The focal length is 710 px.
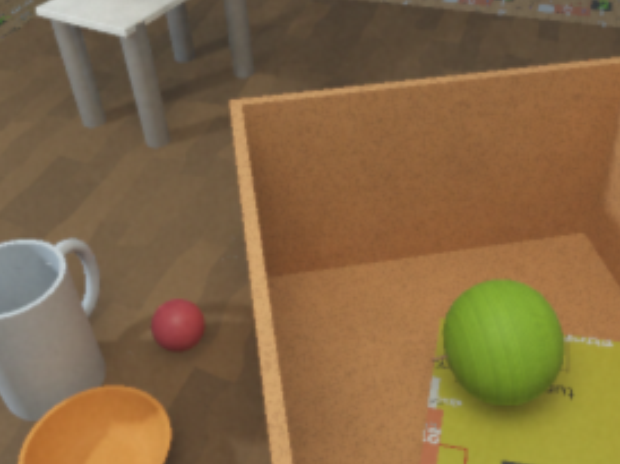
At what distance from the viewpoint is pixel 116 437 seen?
48.8 cm

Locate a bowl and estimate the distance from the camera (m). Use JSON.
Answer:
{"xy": [93, 451], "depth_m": 0.481}

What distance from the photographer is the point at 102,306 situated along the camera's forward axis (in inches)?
23.14

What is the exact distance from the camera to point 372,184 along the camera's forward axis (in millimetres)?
549

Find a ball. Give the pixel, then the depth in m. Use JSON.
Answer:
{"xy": [177, 324], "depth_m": 0.521}

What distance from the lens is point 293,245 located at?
57.8 centimetres

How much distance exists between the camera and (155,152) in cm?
75.1

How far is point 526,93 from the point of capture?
1.686 feet

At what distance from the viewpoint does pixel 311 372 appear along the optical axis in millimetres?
521

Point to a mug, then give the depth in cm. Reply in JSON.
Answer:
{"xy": [32, 338], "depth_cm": 45.6}
